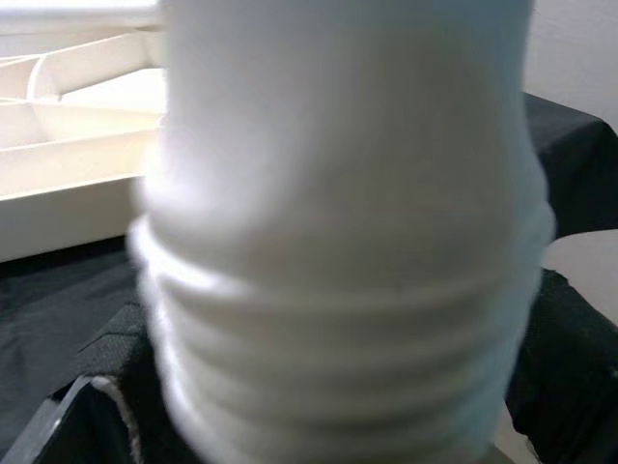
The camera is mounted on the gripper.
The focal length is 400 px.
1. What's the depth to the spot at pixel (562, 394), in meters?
around 0.06 m
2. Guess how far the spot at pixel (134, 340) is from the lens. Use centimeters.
around 7 cm
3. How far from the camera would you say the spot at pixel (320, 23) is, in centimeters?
around 6 cm
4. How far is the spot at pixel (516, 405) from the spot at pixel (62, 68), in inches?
around 15 in
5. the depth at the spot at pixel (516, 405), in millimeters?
around 74 mm
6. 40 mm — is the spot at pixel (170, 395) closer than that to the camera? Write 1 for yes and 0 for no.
0
